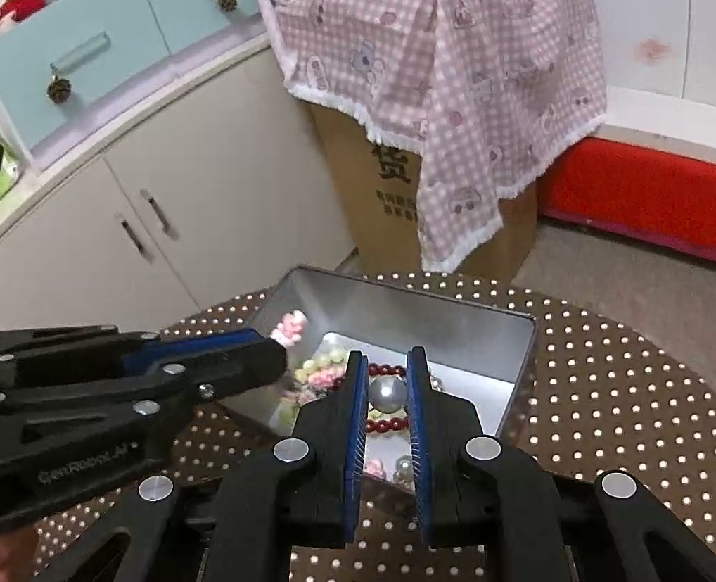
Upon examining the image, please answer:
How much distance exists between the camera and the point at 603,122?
3.143ft

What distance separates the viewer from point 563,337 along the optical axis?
0.810 ft

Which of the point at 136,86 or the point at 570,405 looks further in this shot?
the point at 136,86

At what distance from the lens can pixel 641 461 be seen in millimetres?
180

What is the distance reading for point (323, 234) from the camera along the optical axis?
4.039ft

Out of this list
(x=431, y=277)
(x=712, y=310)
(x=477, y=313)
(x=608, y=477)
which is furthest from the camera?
(x=712, y=310)

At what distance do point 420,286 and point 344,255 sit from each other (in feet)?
3.401

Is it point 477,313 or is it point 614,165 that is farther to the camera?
point 614,165

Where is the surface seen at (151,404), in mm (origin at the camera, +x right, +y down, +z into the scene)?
(-57, 32, 108)

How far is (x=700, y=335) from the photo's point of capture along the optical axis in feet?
2.895

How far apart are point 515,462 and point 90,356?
0.507 feet

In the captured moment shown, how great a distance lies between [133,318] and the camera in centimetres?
84.3

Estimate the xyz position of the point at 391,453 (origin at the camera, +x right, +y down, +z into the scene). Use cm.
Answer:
(1.8, 9.0, 23.0)

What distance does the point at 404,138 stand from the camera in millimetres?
764

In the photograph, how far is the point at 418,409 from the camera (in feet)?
0.314

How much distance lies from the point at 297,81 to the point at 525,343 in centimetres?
85.9

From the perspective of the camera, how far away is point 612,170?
98.7 cm

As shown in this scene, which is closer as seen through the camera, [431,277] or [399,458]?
[399,458]

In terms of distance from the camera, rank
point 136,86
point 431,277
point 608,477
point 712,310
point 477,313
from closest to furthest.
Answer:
point 608,477
point 477,313
point 431,277
point 136,86
point 712,310

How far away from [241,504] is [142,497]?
19mm

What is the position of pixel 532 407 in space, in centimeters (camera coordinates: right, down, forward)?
(9.6, 6.7, 22.4)

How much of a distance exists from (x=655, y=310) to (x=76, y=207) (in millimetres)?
1379

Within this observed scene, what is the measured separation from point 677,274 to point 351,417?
1323mm
